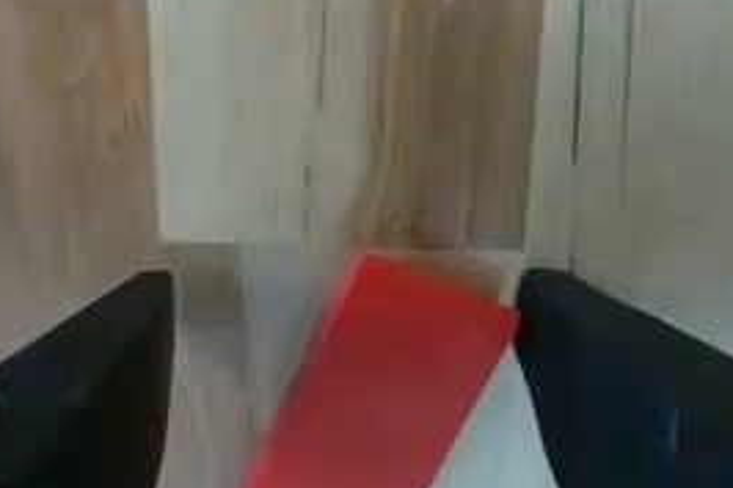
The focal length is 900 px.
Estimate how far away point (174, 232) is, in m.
0.101
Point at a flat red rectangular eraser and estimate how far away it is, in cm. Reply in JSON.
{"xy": [367, 417], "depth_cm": 10.1}
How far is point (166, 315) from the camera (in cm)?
9.8
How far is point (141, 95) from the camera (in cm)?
9.6
